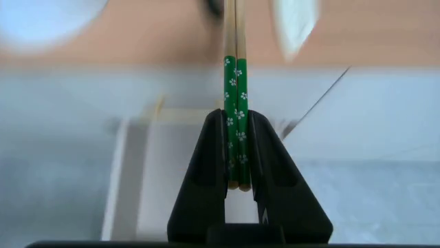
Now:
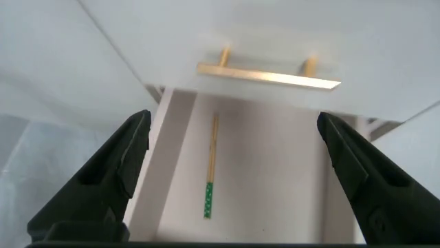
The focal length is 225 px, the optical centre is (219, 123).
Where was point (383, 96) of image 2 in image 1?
[281, 108]
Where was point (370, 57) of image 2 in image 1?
[259, 92]
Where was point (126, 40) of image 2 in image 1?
[82, 99]
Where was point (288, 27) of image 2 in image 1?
[198, 84]
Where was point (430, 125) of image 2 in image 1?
[321, 117]
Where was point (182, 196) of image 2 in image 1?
[154, 200]
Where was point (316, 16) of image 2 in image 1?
[214, 78]
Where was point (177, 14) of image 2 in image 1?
[119, 84]
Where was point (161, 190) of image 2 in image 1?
[135, 200]
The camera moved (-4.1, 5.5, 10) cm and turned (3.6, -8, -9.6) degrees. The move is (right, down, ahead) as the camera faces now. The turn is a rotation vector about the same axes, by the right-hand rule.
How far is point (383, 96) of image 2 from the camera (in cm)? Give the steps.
Match in image 1: (281, 108)
Lens distortion: small
Without the rotation = (281, 108) rotated by (-3.6, 8, 9.6) degrees = (317, 136)
Disparity in x = 317 − 383 = -66 px
Pixels from centre = 317 − 219 = 98 px
Depth = (focal length × move right − pixels from centre × move ahead) ÷ disparity = (225 × (-4.1) − 98 × 10) ÷ (-66) = (-922.5 − 980) ÷ (-66) = -1902.5 ÷ (-66) = 28.8 cm
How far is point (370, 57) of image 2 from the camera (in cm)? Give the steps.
Match in image 1: (259, 92)
Lens distortion: small
Without the rotation = (259, 92) rotated by (-3.6, 8, 9.6) degrees = (296, 115)
Disparity in x = 296 − 370 = -74 px
Pixels from centre = 296 − 219 = 77 px
Depth = (focal length × move right − pixels from centre × move ahead) ÷ disparity = (225 × (-4.1) − 77 × 10) ÷ (-74) = (-922.5 − 770) ÷ (-74) = -1692.5 ÷ (-74) = 22.9 cm
